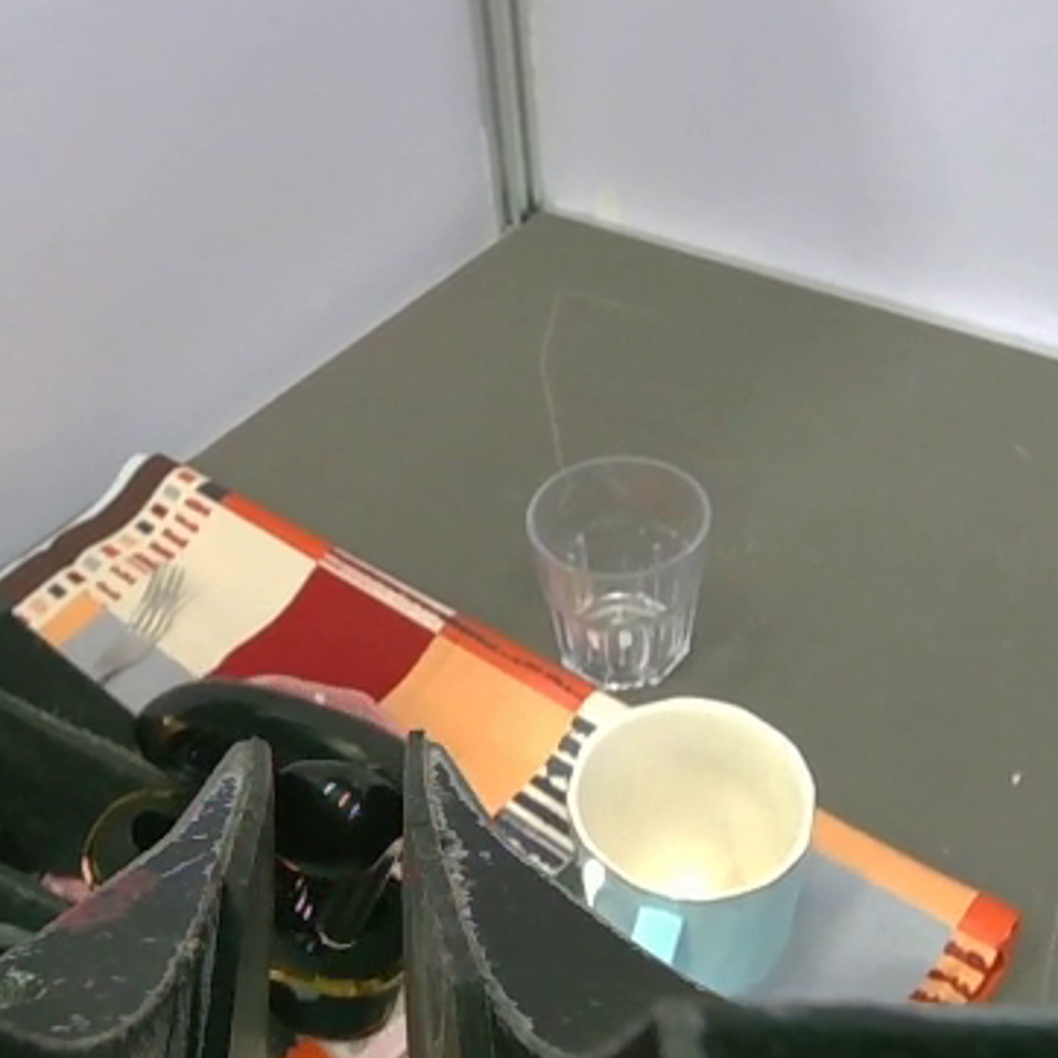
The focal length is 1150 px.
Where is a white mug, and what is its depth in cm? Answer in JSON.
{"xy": [688, 793], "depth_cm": 42.9}
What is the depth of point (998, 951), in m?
0.43
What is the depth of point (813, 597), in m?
0.59
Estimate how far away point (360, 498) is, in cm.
71.1
